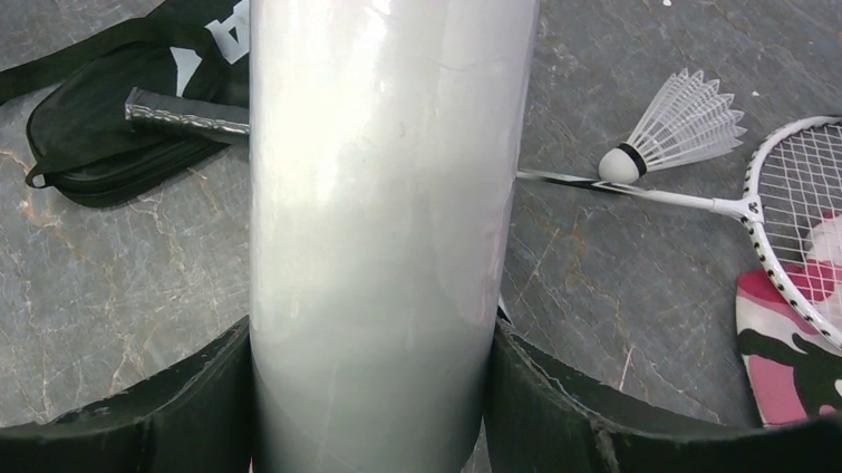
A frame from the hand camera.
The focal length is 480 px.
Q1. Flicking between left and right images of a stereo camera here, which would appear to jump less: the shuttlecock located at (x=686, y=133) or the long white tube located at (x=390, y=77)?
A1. the shuttlecock

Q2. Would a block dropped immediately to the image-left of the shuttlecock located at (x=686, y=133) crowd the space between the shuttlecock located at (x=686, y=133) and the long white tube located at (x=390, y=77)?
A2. yes

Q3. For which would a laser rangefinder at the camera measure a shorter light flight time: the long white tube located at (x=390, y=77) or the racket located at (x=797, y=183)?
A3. the long white tube

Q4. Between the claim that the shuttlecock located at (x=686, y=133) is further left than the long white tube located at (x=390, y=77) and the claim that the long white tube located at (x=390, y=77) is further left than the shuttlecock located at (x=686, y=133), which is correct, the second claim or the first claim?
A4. the second claim

